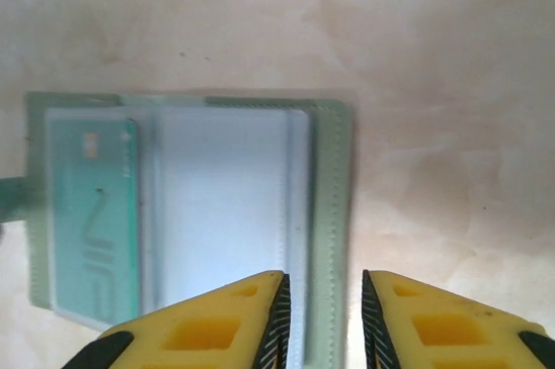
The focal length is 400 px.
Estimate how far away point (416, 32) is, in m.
0.13
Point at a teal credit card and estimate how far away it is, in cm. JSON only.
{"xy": [91, 150], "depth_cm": 17.4}
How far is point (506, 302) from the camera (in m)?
0.12
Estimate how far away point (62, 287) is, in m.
0.18
